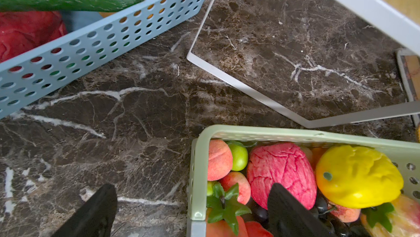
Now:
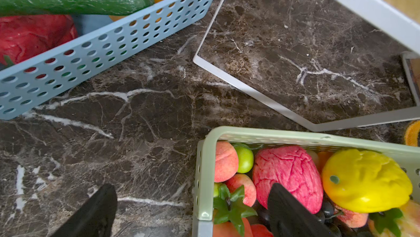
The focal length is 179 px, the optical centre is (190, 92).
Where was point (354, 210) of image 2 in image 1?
[347, 205]
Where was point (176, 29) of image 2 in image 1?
[169, 26]
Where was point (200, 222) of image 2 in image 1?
[193, 222]
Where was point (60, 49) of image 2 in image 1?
[47, 47]
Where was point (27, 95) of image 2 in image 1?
[14, 95]
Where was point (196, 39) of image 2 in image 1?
[190, 36]
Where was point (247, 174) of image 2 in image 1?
[241, 171]
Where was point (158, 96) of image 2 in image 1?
[151, 95]
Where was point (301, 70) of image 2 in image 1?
[295, 67]
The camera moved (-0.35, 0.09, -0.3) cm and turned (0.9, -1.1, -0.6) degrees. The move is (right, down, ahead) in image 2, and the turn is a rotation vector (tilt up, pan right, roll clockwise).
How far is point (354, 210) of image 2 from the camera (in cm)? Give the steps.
Match in image 1: (347, 205)
Lens distortion: small, but non-square pixels can throw off triangulation
Estimated depth ≈ 15.6 cm
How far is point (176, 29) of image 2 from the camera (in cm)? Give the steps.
Match in image 1: (169, 26)
Lens distortion: small
With the camera's turn undone = (169, 26) rotated by (-0.9, 1.1, 0.6) degrees = (173, 29)
Shift in x = 173 - 176 = -3 px, too small to triangulate
Estimated depth ≈ 24.4 cm
